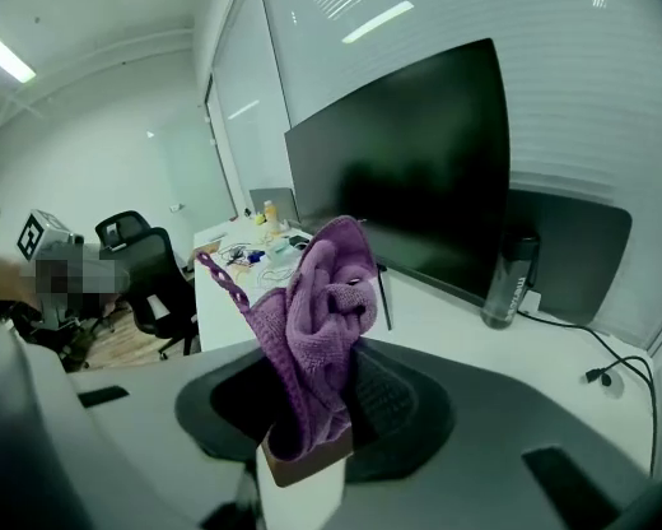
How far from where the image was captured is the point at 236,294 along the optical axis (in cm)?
9.2

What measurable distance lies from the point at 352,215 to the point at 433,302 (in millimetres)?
283

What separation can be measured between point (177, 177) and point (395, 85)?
2.99 meters

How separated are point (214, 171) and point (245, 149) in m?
1.43

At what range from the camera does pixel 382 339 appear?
376 mm

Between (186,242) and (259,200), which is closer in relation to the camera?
(259,200)

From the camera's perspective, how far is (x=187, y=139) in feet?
6.18

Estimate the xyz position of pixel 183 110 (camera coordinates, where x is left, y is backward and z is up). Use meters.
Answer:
(1.997, -1.690, 2.085)

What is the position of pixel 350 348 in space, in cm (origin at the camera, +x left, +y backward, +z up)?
(-1.0, -9.5, -4.3)

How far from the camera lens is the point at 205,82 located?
135.9cm

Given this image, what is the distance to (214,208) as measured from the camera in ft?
7.88

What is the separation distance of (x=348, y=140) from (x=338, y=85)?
12.63 inches

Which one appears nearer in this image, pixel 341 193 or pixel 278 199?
pixel 341 193

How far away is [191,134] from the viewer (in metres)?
1.88

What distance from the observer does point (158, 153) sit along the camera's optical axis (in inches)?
68.70

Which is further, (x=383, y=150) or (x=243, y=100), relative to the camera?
(x=243, y=100)

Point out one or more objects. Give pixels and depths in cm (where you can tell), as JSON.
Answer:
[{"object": "cloth", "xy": [321, 319], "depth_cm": 9.9}, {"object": "dark bottle", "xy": [509, 282]}, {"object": "black office chair", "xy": [150, 282], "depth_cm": 87.0}]

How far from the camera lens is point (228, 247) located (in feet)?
3.33
